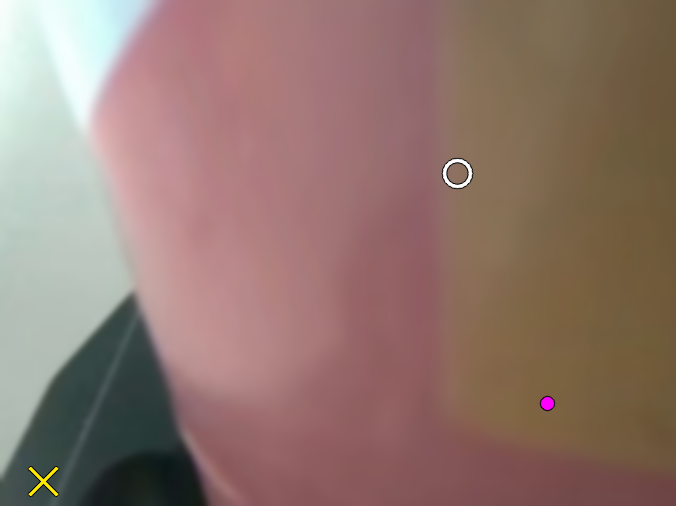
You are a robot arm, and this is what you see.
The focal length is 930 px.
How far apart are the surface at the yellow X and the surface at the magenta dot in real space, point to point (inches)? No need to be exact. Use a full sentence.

In the real scene, the surface at the yellow X and the surface at the magenta dot are separated by 2 inches, point to point.

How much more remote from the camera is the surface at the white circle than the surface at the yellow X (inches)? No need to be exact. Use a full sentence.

The distance from the camera to the surface at the white circle exceeds that to the surface at the yellow X by 2 inches.

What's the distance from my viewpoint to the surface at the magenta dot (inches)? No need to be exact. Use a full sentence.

In this image, the depth of the surface at the magenta dot is roughly 4 inches.

